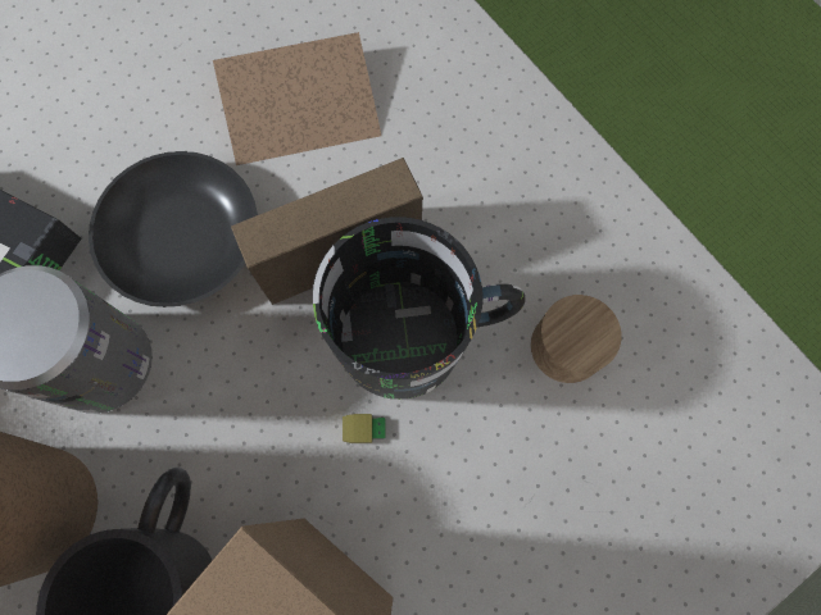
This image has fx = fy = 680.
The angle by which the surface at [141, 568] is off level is 0 deg.
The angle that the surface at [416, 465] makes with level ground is 0 deg.
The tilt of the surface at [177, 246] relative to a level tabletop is 0 deg.
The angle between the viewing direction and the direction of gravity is 16 deg.
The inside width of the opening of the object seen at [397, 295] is 0.092 m.
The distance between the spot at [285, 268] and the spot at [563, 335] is 0.191 m.
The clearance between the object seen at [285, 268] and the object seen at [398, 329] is 0.013 m.
